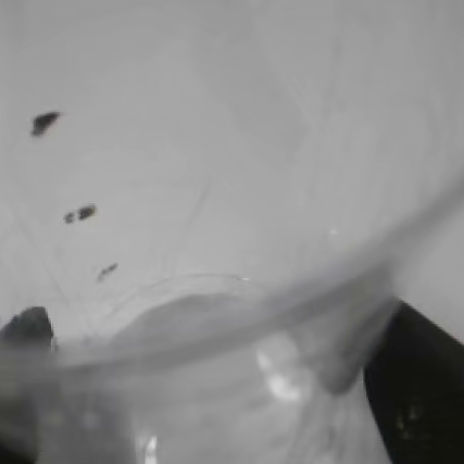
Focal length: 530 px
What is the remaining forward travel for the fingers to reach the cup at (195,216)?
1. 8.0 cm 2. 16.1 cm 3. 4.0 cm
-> 3. 4.0 cm
